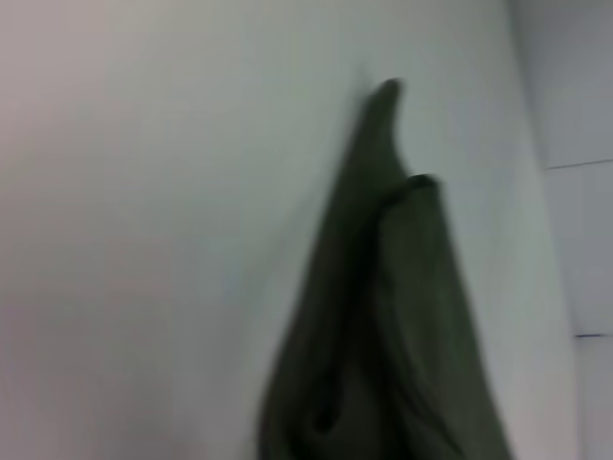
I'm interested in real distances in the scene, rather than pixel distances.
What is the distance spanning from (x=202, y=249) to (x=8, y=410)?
69mm

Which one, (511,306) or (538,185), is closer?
(511,306)

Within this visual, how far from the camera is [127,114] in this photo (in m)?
0.151

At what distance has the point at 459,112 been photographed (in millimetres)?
515

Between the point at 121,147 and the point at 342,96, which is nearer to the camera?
the point at 121,147

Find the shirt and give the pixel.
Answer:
(395, 337)

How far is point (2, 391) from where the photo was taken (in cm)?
11.2

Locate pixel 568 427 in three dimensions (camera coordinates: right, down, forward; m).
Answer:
(0.371, 0.280, 0.935)

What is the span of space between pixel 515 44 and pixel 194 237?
0.827m

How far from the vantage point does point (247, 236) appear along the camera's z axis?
0.194 m

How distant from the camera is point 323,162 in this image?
0.254 metres

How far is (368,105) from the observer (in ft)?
1.020

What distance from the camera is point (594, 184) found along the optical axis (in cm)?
99.1

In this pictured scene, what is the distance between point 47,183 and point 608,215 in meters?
1.030

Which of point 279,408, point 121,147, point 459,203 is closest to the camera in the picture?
point 121,147

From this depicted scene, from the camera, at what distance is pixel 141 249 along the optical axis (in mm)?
150

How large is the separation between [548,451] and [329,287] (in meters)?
0.578

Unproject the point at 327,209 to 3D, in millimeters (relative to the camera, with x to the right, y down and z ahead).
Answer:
(8, -8, 252)
